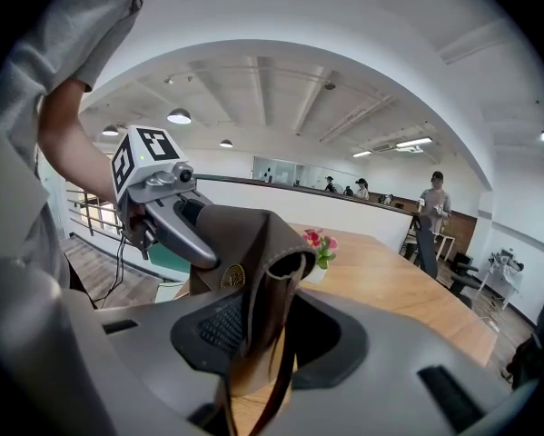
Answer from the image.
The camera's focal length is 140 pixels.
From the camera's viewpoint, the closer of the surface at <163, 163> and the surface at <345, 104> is the surface at <163, 163>.
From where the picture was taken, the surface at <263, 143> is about 5.047 m away.
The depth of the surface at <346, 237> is 0.825 m.
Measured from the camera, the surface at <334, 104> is 3.058 m away.
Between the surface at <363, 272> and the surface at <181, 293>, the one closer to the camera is the surface at <181, 293>.
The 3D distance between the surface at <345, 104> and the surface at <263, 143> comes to 3.199 m.
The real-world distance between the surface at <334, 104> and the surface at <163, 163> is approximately 4.716 m.
